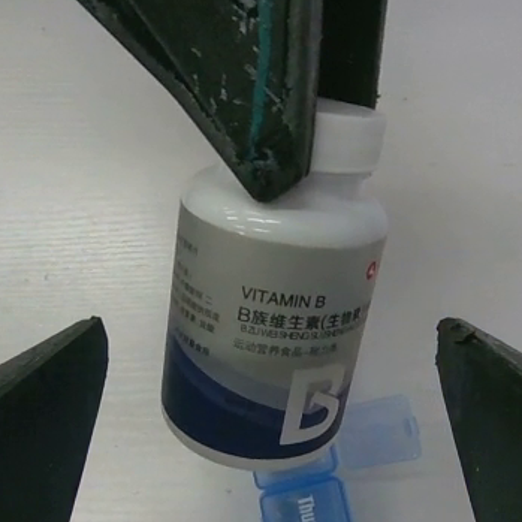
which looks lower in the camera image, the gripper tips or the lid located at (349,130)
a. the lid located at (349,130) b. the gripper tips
b
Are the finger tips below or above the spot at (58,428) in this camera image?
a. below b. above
b
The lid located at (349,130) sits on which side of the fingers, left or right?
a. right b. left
a
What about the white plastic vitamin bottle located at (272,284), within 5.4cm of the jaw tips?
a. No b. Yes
b
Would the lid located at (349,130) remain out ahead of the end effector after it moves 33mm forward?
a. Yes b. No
b
